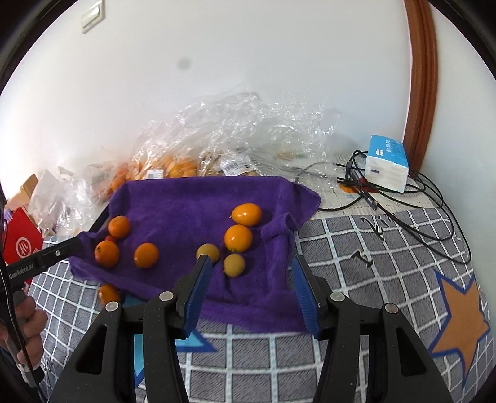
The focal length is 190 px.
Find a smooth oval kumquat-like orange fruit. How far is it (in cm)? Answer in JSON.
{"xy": [238, 238], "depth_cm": 22.0}
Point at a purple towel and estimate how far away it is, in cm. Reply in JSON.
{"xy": [181, 214], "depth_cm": 29.6}
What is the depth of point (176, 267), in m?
0.223
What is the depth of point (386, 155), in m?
0.277
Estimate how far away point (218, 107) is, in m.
0.352
